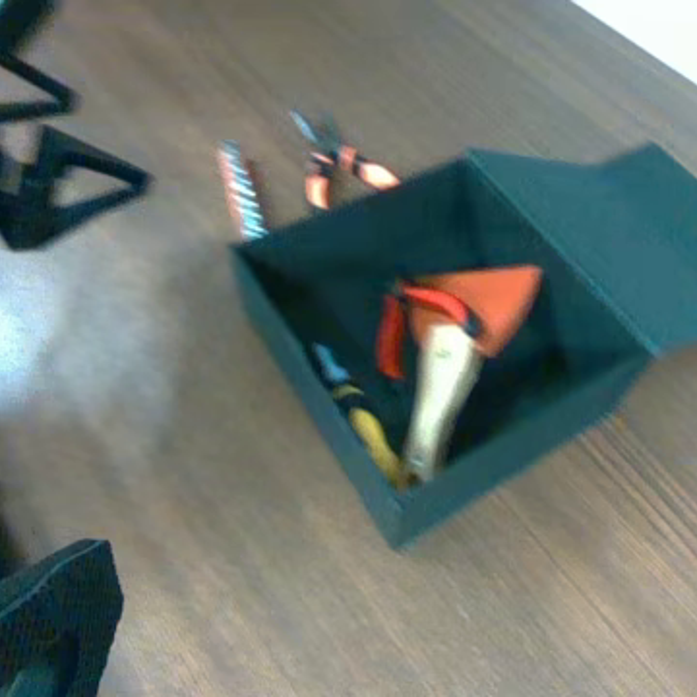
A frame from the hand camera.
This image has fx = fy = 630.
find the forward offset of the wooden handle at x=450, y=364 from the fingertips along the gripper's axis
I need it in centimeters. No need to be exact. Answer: The forward distance from the fingertips along the approach axis to the wooden handle at x=450, y=364 is 30 cm.
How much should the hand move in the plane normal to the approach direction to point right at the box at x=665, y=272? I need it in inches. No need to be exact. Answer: The sideways and vertical offset from the gripper's axis to the box at x=665, y=272 is 7 in to the right and 3 in down.
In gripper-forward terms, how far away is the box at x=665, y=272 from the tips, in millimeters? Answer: Along where the gripper points, the separation between its tips and the box at x=665, y=272 is 384 mm.
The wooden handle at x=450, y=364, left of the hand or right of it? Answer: Horizontally, the wooden handle at x=450, y=364 is offset from the gripper to the right.
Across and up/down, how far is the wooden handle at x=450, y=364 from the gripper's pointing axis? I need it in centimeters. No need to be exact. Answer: To line the gripper up with the wooden handle at x=450, y=364 in its own frame, it should move 2 cm to the right and 11 cm down.
